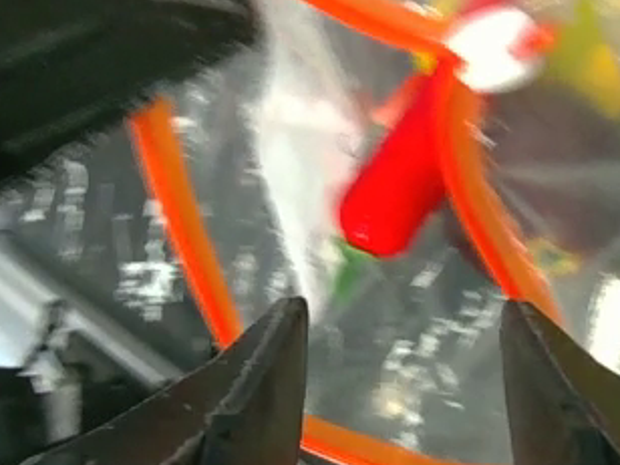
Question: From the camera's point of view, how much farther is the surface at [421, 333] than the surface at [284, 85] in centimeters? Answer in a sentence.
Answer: It's 21.6 centimeters deeper.

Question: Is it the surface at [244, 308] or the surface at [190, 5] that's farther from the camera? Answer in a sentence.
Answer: The surface at [244, 308] is the more distant one.

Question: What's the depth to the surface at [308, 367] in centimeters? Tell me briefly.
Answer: About 50.8 centimeters from the camera.

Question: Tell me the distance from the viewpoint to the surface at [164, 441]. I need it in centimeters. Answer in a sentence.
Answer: Its depth is about 8.5 centimeters.

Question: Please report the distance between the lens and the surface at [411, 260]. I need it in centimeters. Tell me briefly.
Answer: 44.9 centimeters or so.

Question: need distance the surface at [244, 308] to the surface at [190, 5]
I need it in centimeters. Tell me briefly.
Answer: Estimated: 37.9 centimeters.

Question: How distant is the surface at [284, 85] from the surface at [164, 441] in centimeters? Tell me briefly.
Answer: approx 15.9 centimeters

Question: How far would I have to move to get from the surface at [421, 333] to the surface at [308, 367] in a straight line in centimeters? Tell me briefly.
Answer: Somewhere around 9.3 centimeters.

